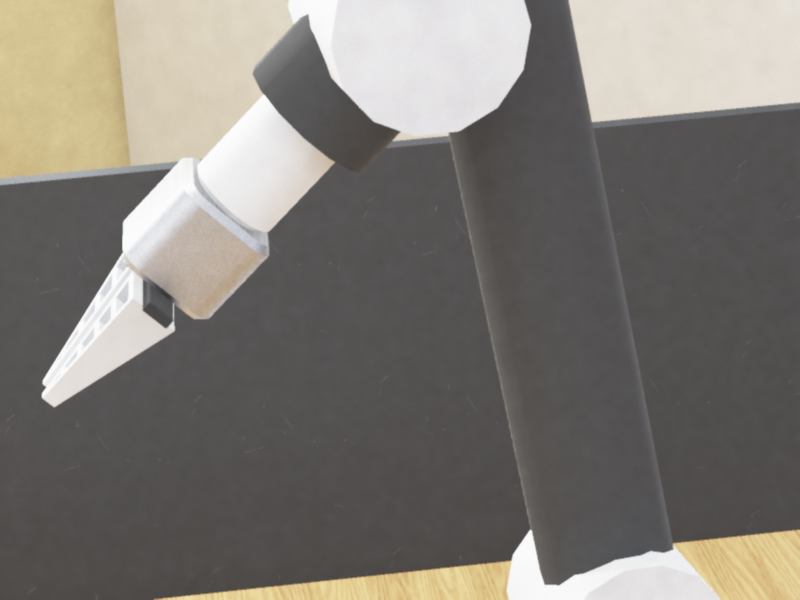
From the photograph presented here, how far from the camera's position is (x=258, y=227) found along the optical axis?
1393 mm

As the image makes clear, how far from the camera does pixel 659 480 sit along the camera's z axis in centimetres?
151.5

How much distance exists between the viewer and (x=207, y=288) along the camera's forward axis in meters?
1.395

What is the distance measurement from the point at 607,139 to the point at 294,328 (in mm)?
277

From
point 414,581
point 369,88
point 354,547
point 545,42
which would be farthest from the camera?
point 354,547

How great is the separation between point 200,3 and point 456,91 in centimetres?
454.1

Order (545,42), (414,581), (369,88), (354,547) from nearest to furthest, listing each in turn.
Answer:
(369,88) < (545,42) < (414,581) < (354,547)

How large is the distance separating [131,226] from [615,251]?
252 mm

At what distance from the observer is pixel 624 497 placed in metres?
1.490

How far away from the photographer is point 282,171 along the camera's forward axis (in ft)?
4.519

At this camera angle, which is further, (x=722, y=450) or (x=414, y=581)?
(x=722, y=450)

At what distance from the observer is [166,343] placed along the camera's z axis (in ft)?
7.132

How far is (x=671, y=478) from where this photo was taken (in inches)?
88.62

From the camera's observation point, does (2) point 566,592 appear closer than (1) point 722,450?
Yes

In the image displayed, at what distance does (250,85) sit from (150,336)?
173.80 inches

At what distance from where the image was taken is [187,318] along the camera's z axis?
85.43 inches

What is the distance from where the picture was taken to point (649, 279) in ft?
7.222

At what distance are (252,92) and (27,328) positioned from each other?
3.653m

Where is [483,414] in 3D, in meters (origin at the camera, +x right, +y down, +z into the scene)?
(0.065, 0.089, 2.218)

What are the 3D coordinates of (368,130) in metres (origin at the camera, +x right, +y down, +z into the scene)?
(-0.015, -0.081, 1.363)

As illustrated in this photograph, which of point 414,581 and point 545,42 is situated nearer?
point 545,42

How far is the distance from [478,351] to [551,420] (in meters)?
0.729

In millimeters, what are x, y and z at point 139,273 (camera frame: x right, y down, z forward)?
(-126, -13, 1390)
